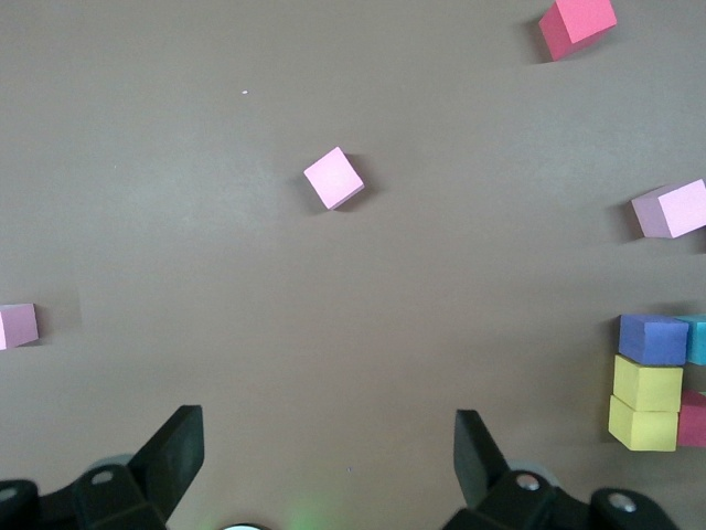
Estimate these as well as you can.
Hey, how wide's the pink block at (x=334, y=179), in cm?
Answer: ~5.7 cm.
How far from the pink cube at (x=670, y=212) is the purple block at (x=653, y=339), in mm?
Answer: ~173 mm.
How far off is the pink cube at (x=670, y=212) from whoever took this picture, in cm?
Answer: ~56.1 cm.
